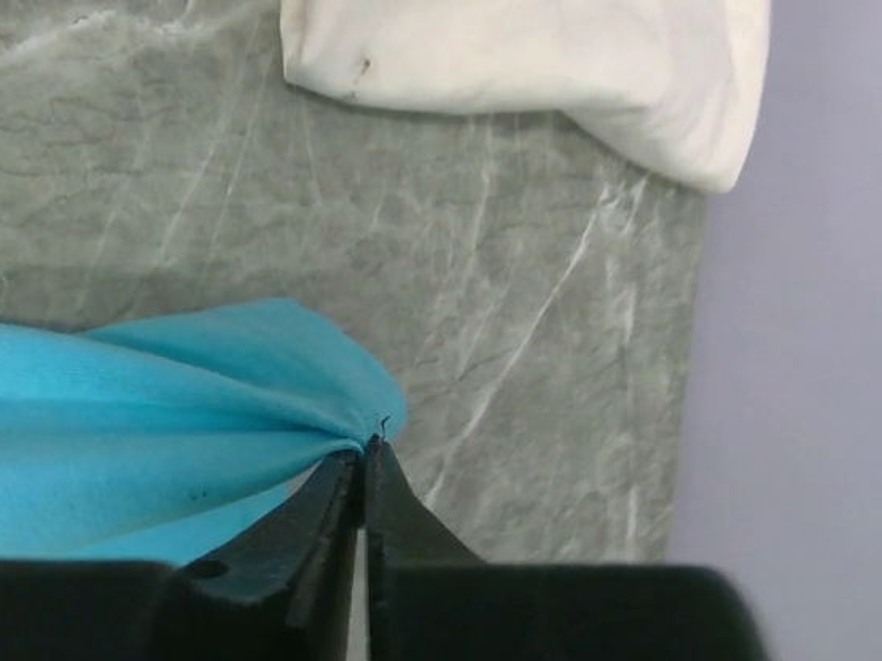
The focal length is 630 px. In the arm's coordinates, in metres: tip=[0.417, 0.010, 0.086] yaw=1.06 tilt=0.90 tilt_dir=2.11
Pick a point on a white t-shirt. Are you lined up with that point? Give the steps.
White t-shirt: at (530, 64)
Going straight down, the gripper lands at: (253, 408)
Error right in the image ≈ 0.097 m
Error up in the image ≈ 0.121 m
Image right, in the arm's axes = (cos(yaw), sin(yaw)) = (cos(1.06), sin(1.06)) = (0.489, 0.872)
Image up, in the arm's axes = (-sin(yaw), cos(yaw)) = (-0.872, 0.489)
Move = error right · image right + error up · image up = 0.097 · (0.489, 0.872) + 0.121 · (-0.872, 0.489) = (-0.058, 0.144) m
Goal = tip + move = (0.417, 0.010) + (-0.058, 0.144) = (0.359, 0.154) m
Distance to move = √((-0.058)² + 0.144²) = 0.155 m
Lined up (within 0.02 m)? 0.155 ≥ 0.02, so no
